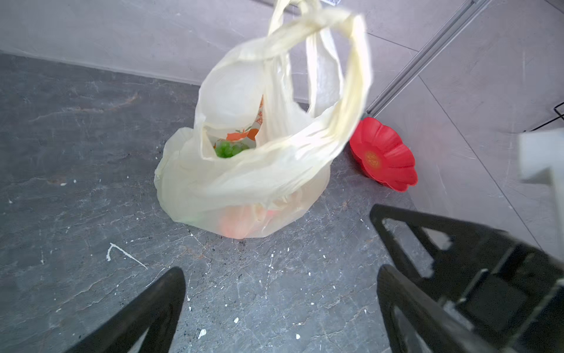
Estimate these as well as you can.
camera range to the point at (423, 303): 6.7 cm.
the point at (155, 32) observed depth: 43.6 cm.
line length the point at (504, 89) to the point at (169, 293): 75.9 cm.
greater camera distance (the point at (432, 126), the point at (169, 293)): The point at (432, 126).
